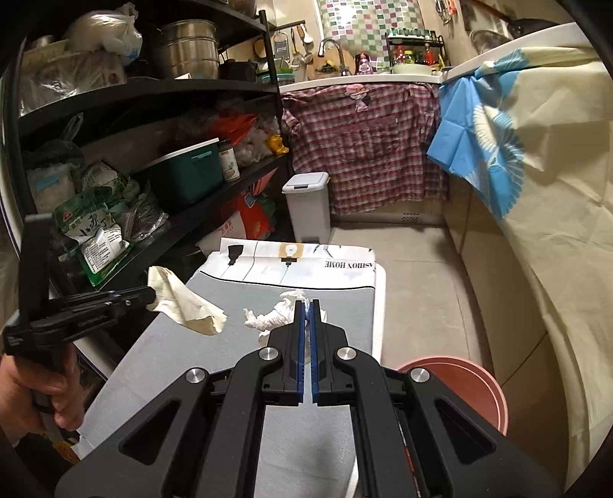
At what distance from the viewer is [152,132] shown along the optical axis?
0.750 metres

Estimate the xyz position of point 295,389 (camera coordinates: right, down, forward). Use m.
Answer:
(-0.003, 0.044, 0.065)

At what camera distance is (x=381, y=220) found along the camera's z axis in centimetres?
128.7

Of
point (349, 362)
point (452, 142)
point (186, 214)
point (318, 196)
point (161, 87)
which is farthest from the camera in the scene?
point (318, 196)

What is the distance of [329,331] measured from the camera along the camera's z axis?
95mm

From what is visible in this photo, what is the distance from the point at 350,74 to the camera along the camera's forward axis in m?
1.211

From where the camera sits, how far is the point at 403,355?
0.629 m

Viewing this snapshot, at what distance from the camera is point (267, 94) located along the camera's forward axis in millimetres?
1001

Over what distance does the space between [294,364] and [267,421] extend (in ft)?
0.895

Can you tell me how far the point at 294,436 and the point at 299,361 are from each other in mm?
255

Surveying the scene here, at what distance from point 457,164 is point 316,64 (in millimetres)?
1223

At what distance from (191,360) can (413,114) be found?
3.985 feet

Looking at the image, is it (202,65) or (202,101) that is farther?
(202,101)

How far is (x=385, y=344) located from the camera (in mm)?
676

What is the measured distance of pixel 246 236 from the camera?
36.98 inches

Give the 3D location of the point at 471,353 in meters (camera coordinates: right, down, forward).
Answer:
(0.524, 0.331, 0.558)

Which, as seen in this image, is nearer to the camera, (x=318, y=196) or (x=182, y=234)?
(x=182, y=234)

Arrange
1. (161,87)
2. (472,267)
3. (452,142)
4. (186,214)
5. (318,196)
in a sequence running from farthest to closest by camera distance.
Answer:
(318,196), (472,267), (452,142), (186,214), (161,87)

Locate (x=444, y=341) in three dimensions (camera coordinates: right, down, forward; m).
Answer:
(0.452, 0.299, 0.630)

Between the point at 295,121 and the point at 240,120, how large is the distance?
1.113 ft

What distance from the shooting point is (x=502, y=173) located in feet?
1.163

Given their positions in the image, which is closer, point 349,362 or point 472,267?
point 349,362

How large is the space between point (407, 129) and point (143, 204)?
3.612 feet
